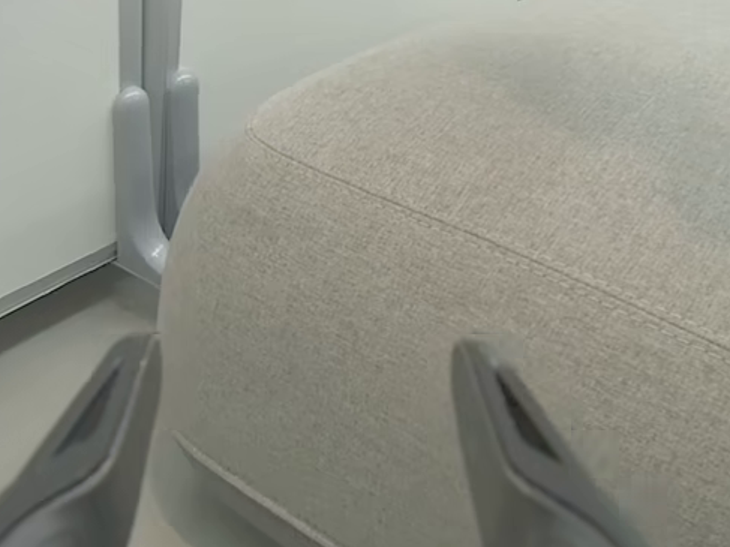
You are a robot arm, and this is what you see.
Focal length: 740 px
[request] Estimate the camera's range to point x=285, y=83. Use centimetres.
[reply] 88.7
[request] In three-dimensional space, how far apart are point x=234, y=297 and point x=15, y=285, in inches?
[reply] 13.0
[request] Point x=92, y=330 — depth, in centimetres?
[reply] 71.8
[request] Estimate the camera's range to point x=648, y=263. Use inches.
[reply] 13.2
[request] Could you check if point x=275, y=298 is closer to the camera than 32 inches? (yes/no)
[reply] Yes.
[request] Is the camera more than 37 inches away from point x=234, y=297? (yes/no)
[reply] No.
